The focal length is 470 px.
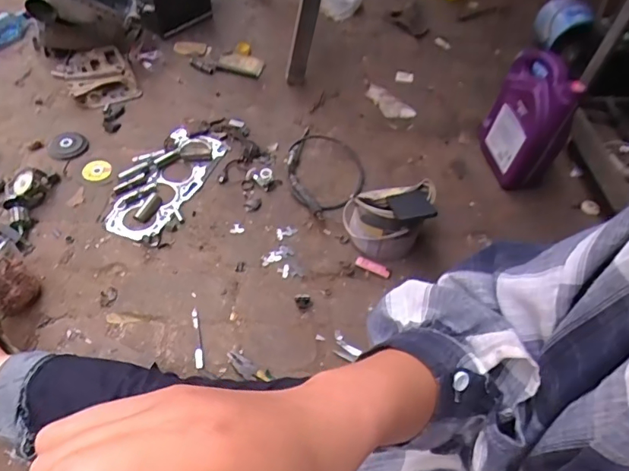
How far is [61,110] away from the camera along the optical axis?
3.573 ft

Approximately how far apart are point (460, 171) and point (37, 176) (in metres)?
0.948

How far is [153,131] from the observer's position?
1121mm

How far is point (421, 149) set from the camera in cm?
116.5

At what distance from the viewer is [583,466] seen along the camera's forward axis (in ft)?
0.708

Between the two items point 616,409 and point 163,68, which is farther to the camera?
point 163,68

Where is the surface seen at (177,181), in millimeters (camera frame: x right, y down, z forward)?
(-297, -118, 1017)

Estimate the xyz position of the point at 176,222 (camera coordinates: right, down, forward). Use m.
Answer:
(-0.288, -0.026, 0.980)

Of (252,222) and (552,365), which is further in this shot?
(252,222)

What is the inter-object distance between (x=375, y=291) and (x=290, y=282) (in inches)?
6.77

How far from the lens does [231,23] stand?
1.212m

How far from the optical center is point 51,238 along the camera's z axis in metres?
0.935

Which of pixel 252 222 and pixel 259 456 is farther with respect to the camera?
pixel 252 222

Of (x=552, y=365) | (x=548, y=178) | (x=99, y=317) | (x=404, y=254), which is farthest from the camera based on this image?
(x=548, y=178)

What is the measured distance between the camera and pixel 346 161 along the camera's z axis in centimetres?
107.4

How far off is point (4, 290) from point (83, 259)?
5.82 inches

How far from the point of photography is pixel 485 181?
3.914ft

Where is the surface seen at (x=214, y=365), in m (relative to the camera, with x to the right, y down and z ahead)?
(-0.178, 0.231, 0.837)

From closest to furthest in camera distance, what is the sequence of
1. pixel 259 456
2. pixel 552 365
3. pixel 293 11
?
pixel 259 456
pixel 552 365
pixel 293 11

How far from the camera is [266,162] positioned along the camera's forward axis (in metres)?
1.056

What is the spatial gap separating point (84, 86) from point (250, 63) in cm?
39.0

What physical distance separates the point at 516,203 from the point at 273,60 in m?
0.714

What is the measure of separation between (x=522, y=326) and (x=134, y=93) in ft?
3.498
